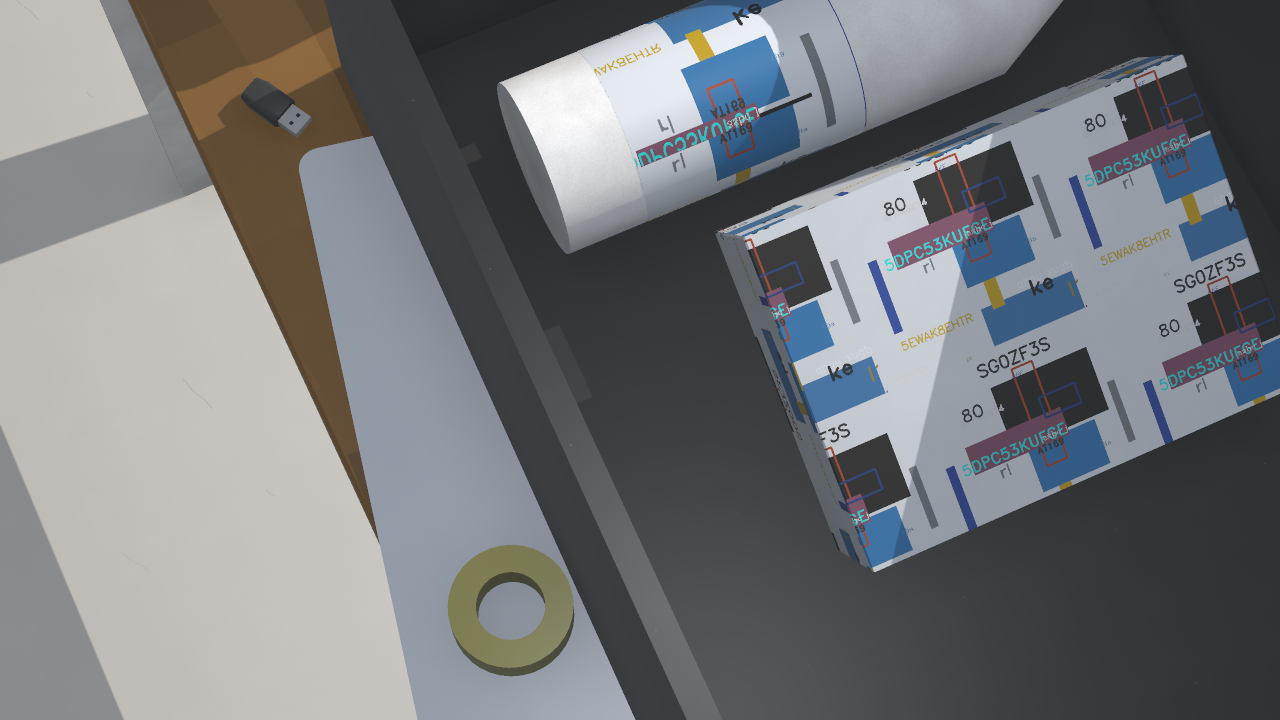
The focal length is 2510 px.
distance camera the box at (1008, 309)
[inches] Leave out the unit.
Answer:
44.3
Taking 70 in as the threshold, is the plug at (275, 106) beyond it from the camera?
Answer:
nope
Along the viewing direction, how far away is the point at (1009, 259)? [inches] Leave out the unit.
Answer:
44.3
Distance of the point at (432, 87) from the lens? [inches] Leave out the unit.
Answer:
49.6
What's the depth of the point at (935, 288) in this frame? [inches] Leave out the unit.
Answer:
44.1
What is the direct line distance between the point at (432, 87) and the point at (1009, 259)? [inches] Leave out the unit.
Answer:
12.4
